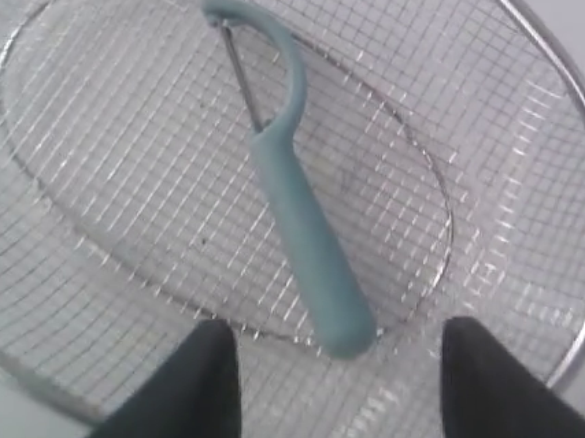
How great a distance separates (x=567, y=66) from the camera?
0.750 feet

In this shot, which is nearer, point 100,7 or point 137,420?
point 137,420

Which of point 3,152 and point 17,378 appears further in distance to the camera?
point 3,152

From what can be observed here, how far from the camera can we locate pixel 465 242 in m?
0.29

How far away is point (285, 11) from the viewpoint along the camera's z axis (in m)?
0.29

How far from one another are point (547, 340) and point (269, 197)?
0.13 metres

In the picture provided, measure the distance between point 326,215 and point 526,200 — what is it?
0.273ft

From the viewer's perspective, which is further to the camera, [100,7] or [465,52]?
[100,7]

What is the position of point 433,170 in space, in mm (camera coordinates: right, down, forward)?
(61, -21, 289)

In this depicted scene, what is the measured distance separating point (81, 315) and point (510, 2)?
8.25 inches

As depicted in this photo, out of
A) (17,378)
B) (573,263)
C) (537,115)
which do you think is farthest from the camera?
(573,263)

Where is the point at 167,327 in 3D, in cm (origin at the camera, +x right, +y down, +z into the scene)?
(-5.2, 4.5, 28.8)

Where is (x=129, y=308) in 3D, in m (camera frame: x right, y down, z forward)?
(-0.068, 0.037, 0.289)

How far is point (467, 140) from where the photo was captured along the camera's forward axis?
282 millimetres

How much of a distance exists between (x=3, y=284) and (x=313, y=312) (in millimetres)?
131

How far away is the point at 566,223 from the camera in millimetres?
271

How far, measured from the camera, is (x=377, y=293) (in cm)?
28.5

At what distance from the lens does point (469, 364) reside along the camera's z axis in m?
0.10

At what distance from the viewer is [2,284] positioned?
0.29 metres

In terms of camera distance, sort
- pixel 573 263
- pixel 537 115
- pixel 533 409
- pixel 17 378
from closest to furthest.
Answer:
1. pixel 533 409
2. pixel 17 378
3. pixel 537 115
4. pixel 573 263

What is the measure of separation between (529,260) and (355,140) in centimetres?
9.1

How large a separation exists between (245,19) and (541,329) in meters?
0.18

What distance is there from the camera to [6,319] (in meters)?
0.29
